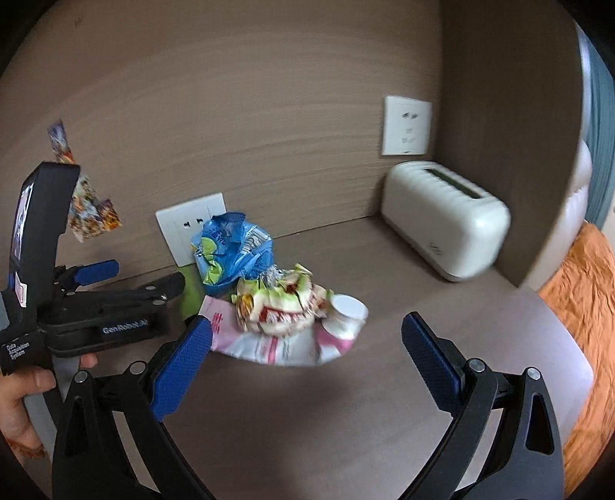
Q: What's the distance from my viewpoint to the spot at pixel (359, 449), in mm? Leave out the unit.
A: 129
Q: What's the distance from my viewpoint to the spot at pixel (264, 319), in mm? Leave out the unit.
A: 173
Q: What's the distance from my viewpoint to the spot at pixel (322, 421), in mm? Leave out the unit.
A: 150
